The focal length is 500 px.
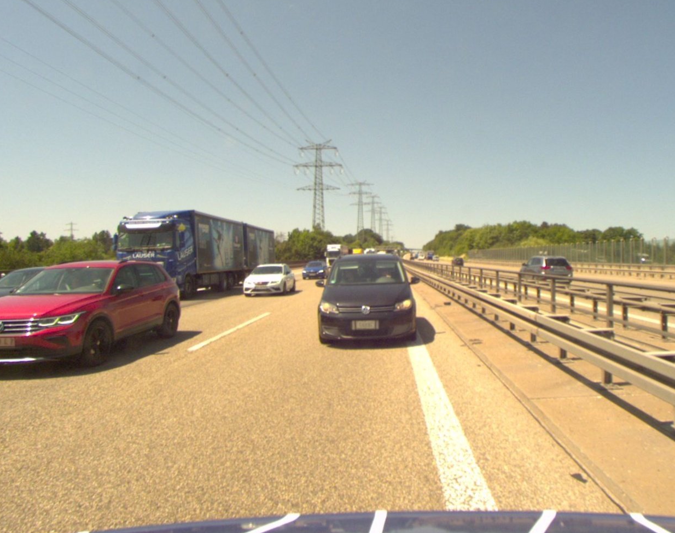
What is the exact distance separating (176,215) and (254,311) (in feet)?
25.3

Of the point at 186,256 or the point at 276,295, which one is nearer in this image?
the point at 186,256

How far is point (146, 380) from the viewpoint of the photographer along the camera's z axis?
7.45m

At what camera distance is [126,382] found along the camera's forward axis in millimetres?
7387

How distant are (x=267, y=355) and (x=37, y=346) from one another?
3.38 m

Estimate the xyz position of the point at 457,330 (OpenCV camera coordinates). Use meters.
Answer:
(2.52, 1.33, 10.20)

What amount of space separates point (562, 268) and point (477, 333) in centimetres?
1426

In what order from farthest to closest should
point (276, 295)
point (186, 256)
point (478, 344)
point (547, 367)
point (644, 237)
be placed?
point (644, 237)
point (276, 295)
point (186, 256)
point (478, 344)
point (547, 367)

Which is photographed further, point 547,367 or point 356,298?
point 356,298

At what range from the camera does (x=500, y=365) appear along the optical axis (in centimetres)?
689

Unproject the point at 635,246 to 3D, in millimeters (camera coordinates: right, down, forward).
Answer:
(28962, -1943, 45878)

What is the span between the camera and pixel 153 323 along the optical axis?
32.1 ft

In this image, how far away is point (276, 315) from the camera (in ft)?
49.5

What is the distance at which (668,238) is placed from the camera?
40.0 m

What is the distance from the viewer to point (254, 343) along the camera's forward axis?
10247 millimetres

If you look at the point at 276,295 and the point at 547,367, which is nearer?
the point at 547,367

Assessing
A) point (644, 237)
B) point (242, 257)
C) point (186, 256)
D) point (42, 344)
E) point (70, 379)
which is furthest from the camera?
point (644, 237)

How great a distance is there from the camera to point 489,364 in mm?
6974

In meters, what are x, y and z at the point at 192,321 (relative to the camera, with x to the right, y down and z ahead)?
(-3.98, 1.53, 14.32)

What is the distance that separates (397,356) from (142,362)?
436 cm

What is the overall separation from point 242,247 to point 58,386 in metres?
23.0

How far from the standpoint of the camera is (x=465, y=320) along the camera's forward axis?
1158cm

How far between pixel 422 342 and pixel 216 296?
54.6 feet
